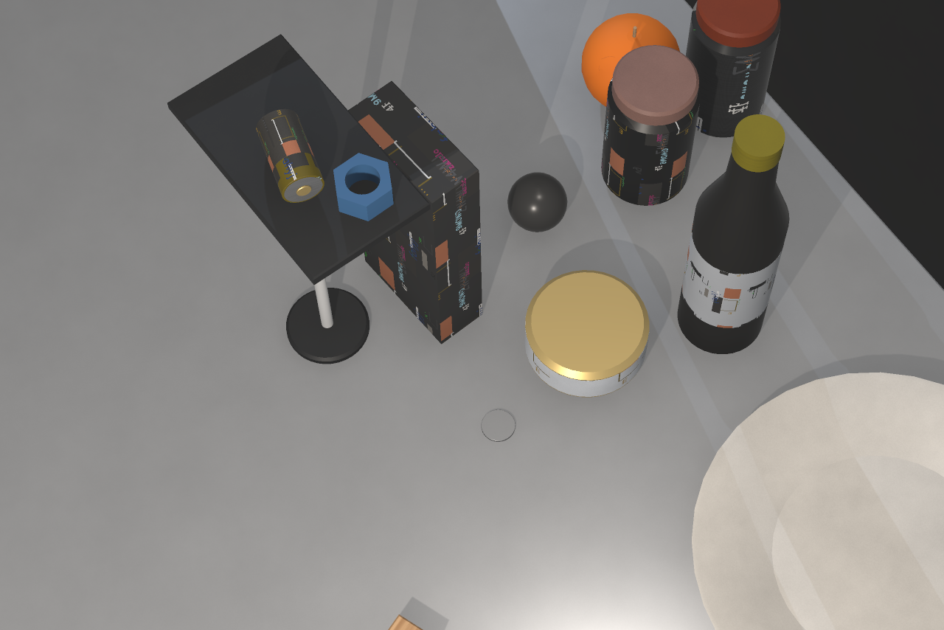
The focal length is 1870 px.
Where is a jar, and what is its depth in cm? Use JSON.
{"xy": [650, 125], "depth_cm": 126.1}
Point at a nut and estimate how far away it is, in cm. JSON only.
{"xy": [361, 172], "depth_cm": 109.3}
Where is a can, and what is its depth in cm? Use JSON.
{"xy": [586, 333], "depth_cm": 126.9}
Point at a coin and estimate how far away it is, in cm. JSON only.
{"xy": [498, 426], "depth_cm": 127.4}
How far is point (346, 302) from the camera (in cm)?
131.3
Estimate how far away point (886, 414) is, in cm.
126.1
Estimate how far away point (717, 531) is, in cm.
122.1
